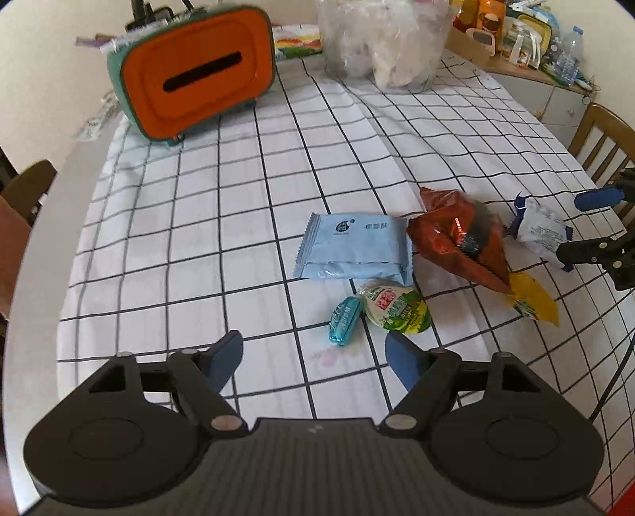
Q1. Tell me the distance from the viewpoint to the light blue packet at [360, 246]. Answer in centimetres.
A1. 21.3

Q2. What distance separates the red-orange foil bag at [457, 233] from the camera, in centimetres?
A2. 17.1

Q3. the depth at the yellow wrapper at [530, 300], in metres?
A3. 0.168

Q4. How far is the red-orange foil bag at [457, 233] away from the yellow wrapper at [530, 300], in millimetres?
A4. 77

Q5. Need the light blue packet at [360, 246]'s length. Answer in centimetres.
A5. 8.4

